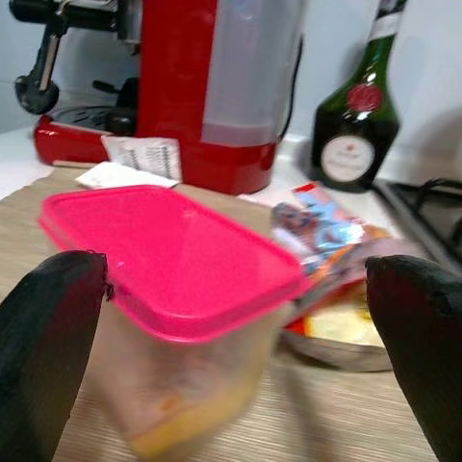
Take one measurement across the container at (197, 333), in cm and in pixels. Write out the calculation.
Real span ≈ 10.6 cm
Endpoints: (153, 187), (224, 423)
Span in pixels = √((224 − 153)² + (423 − 187)²) = 246 px
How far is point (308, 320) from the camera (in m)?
0.163
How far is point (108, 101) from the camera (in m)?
0.561
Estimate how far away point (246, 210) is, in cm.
35.5
